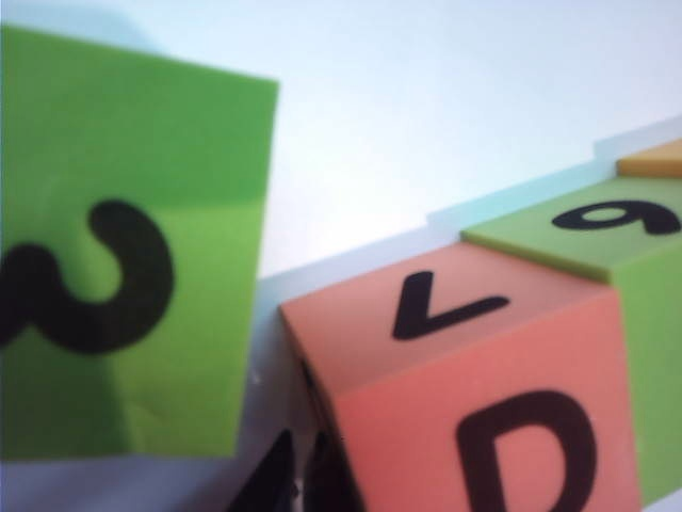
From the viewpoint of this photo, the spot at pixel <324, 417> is 8.9 centimetres away.
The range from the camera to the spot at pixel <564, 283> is 8.6 centimetres.
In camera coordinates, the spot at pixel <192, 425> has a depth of 6.3 centimetres.
